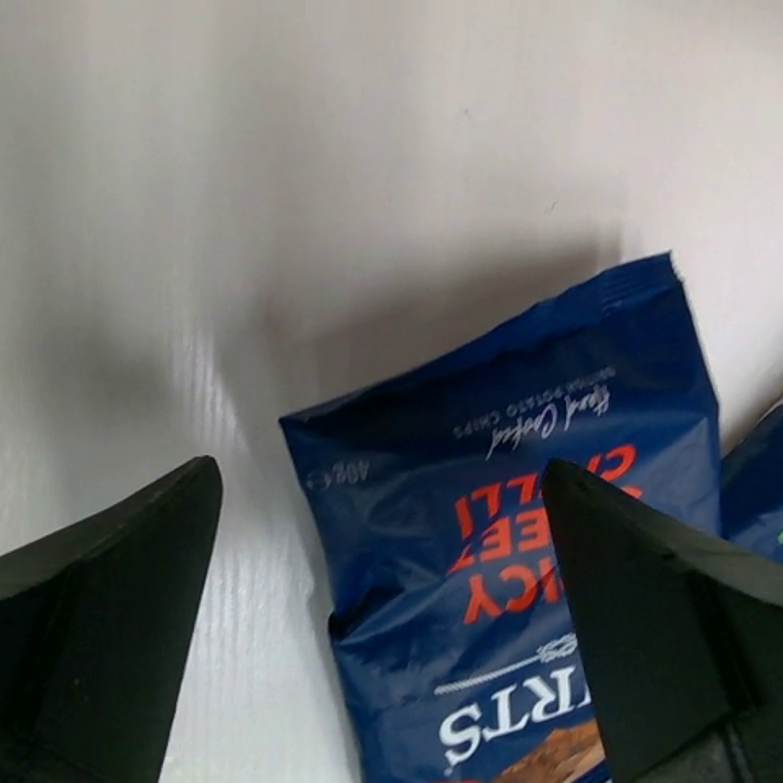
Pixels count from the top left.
Prompt: Could you work out how far sideways the hand has to go to line up with the bag near 418,465? Reply in plain English.
Response: The lateral shift required before the jaws line up with the bag near 418,465 is 0.008 m right.

